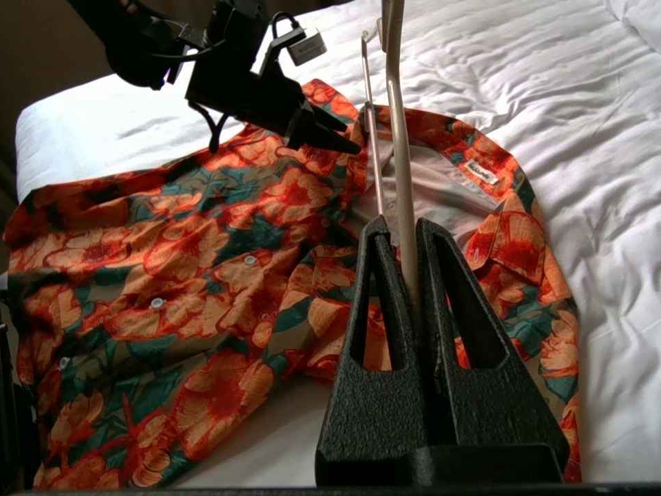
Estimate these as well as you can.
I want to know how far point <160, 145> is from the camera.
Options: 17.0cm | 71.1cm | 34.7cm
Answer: 71.1cm
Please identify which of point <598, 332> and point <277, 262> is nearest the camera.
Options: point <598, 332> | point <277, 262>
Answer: point <598, 332>
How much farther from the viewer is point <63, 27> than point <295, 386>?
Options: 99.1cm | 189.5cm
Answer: 99.1cm
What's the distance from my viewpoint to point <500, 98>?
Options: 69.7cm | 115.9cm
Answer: 69.7cm
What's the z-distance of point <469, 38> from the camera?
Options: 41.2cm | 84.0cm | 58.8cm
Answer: 84.0cm
